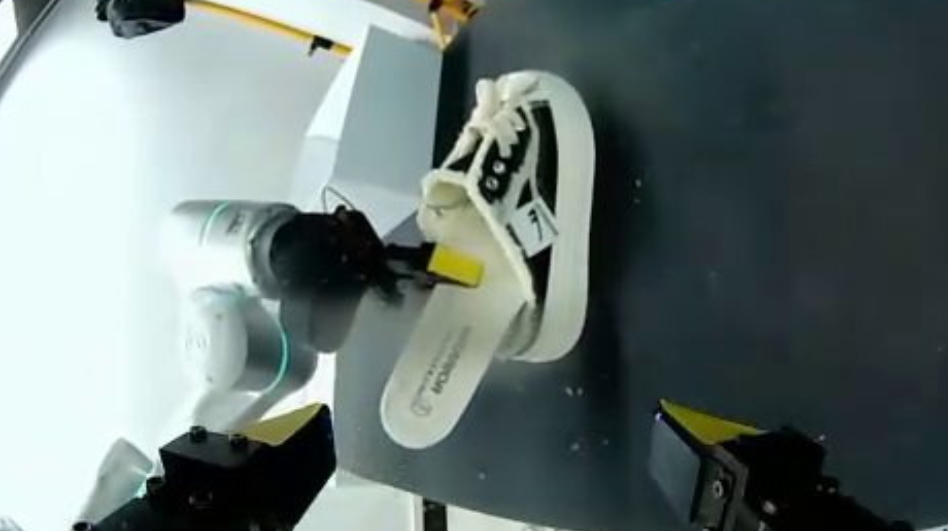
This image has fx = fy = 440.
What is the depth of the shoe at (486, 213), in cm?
35.1
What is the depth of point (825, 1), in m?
0.185
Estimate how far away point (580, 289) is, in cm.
32.0
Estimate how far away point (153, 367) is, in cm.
119.5
